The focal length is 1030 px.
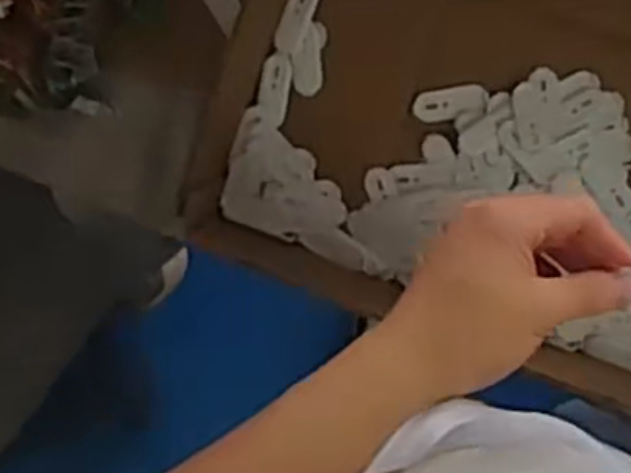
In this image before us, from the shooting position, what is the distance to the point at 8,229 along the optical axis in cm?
93.4

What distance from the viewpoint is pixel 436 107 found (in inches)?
26.65

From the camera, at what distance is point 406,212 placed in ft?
2.25

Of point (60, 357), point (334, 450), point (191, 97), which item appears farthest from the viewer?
point (60, 357)

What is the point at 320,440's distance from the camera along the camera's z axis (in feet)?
1.47

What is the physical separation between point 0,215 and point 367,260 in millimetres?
398

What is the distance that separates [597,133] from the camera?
2.181ft

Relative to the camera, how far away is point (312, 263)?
68.9 cm

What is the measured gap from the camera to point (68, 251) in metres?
0.95

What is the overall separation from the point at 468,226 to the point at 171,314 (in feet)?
2.89

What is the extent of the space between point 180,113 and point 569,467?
386mm

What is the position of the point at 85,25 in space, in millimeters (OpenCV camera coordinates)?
(-147, -134, 658)

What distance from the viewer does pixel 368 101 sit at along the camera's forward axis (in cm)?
68.2

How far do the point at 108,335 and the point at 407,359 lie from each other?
33.88 inches

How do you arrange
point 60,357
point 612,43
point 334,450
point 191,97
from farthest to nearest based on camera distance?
point 60,357, point 191,97, point 612,43, point 334,450

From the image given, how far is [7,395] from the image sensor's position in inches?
36.52

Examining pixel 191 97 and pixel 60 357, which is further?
pixel 60 357

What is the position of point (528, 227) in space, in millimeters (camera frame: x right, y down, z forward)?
(95, -4, 455)

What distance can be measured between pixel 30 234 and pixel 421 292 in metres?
0.57

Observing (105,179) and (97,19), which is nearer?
(97,19)

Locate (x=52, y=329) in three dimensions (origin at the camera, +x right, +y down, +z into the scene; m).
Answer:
(-0.233, 0.081, 0.947)

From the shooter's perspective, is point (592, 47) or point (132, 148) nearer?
point (592, 47)

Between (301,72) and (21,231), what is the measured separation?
0.37m
